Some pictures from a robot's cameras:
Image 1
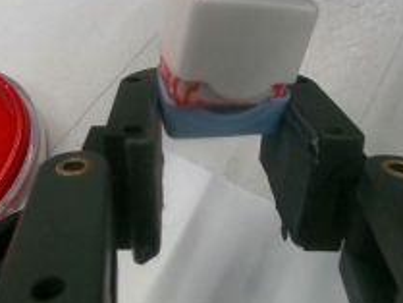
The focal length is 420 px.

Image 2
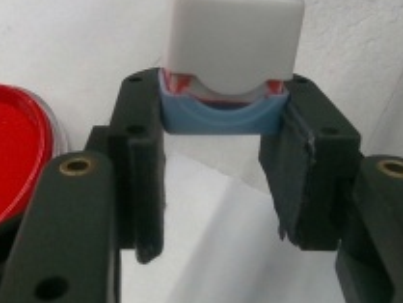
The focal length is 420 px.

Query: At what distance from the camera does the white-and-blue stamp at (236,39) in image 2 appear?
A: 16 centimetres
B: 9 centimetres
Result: B
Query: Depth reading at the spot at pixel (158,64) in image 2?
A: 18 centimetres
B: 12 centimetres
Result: A
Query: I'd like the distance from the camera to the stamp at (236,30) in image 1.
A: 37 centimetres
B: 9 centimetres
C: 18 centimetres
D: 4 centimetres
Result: B
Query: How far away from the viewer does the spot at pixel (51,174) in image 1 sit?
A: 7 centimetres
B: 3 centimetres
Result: A
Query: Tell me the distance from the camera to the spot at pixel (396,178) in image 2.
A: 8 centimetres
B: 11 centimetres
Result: A
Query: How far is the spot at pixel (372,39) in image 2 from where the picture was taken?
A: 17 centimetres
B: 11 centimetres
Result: A
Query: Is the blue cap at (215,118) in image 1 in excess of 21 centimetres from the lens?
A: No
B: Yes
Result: A
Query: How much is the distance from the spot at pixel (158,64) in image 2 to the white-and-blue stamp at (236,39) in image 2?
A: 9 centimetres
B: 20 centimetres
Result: A
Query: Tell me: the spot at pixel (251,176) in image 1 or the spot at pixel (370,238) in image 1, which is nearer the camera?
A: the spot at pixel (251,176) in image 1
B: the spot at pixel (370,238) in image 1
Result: B
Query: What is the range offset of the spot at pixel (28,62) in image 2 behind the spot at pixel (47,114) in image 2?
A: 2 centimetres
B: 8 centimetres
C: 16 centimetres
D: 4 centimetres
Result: D
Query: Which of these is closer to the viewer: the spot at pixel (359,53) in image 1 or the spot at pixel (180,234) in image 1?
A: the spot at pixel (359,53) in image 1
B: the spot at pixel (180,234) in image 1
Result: B
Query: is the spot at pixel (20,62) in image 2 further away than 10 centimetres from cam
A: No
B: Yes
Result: B
